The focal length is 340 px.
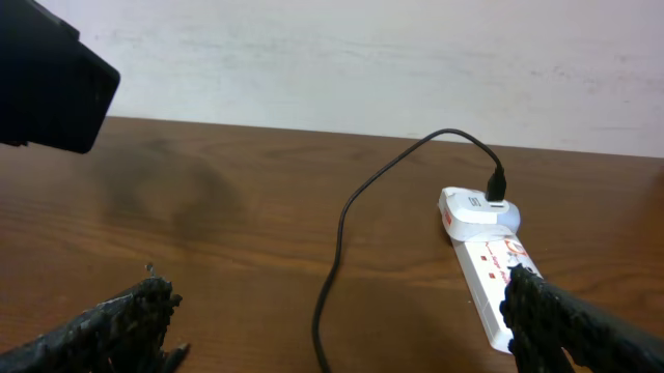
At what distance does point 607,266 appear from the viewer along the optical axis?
348 mm

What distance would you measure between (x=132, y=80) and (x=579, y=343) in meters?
0.69

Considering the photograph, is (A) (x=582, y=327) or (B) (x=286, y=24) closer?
(A) (x=582, y=327)

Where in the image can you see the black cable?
[337,249]

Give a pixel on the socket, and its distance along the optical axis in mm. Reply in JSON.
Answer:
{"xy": [488, 258], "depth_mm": 316}

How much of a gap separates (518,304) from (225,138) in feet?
1.84

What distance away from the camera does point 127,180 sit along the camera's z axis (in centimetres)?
46.0

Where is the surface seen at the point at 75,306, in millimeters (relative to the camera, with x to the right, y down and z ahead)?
(-217, 104, 285)

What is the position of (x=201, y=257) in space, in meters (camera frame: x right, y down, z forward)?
(-0.128, 0.073, 0.339)

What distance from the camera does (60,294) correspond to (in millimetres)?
294

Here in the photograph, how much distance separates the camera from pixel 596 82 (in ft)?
1.77

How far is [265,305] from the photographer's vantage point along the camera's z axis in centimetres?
29.2

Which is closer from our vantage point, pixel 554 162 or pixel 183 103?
pixel 554 162

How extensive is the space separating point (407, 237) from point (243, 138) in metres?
0.35

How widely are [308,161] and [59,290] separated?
13.18 inches

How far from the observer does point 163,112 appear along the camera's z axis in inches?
24.39

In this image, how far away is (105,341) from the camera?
0.222 ft

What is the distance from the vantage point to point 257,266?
13.00 inches

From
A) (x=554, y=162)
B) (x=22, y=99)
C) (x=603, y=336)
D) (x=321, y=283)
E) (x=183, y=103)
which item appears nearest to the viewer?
(x=603, y=336)
